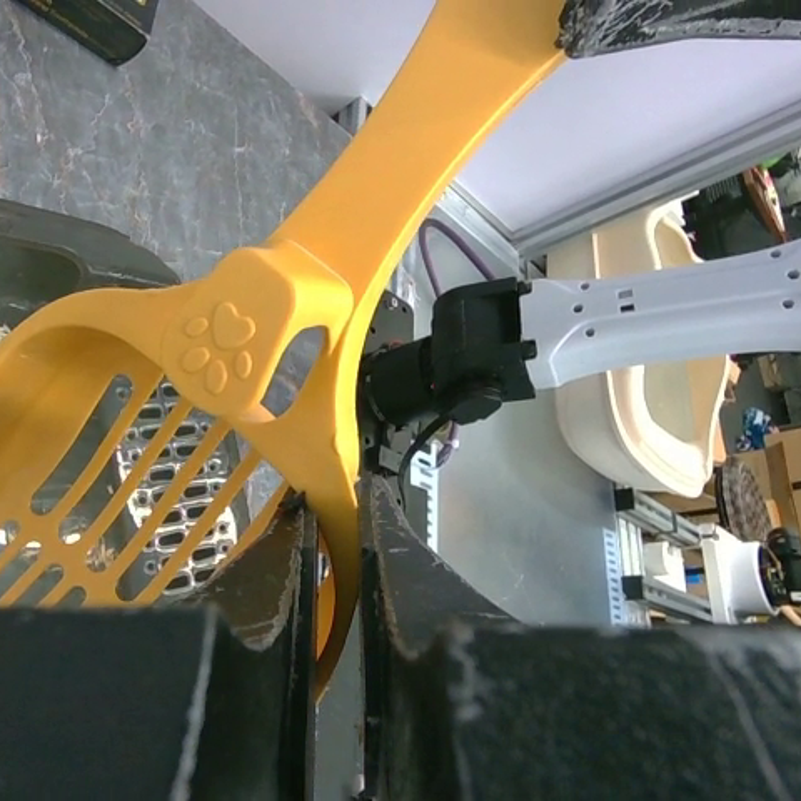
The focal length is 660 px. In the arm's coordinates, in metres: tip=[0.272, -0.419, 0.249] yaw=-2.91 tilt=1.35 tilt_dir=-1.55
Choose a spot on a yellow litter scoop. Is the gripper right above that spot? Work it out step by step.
Yellow litter scoop: at (214, 334)
Spot straight below the gripper: (4, 582)
Gap right in the picture ≈ -0.048 m (measured parallel to the ground, though from here the point appears right of the landing spot)
Gap up in the picture ≈ 0.013 m
Picture right, in the arm's axes = (cos(yaw), sin(yaw)) = (cos(-2.91), sin(-2.91)) = (-0.973, -0.230)
Picture up, in the arm's axes = (-sin(yaw), cos(yaw)) = (0.230, -0.973)
Move = gap right × picture right + gap up × picture up = -0.048 × (-0.973, -0.230) + 0.013 × (0.230, -0.973) = (0.050, -0.002) m
New position = tip + move = (0.272, -0.419) + (0.050, -0.002) = (0.322, -0.421) m
Distance to move = √(0.050² + (-0.002)²) = 0.050 m
Lined up (within 0.02 m)? 0.050 ≥ 0.02, so no
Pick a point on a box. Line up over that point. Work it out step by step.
Box: at (114, 29)
Spot straight below the gripper: (4, 582)
Gap right in the picture ≈ -0.007 m (measured parallel to the ground, though from here the point appears right of the landing spot)
Gap up in the picture ≈ 0.336 m
Picture right, in the arm's axes = (cos(yaw), sin(yaw)) = (cos(-2.91), sin(-2.91)) = (-0.973, -0.230)
Picture up, in the arm's axes = (-sin(yaw), cos(yaw)) = (0.230, -0.973)
Move = gap right × picture right + gap up × picture up = -0.007 × (-0.973, -0.230) + 0.336 × (0.230, -0.973) = (0.084, -0.325) m
New position = tip + move = (0.272, -0.419) + (0.084, -0.325) = (0.356, -0.744) m
Distance to move = √(0.084² + (-0.325)²) = 0.336 m
Already lined up (within 0.02 m)? 0.336 ≥ 0.02, so no
